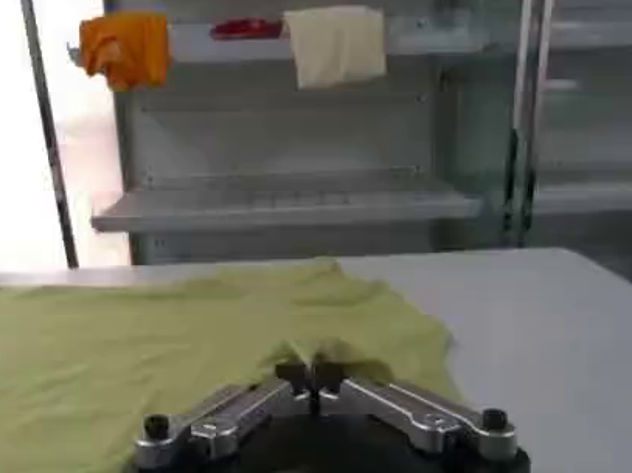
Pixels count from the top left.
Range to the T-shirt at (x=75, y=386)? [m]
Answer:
roughly 0.38 m
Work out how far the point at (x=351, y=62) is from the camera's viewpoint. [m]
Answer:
roughly 1.12 m
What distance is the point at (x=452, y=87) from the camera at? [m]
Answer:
roughly 1.41 m
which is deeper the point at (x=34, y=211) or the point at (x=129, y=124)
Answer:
the point at (x=34, y=211)
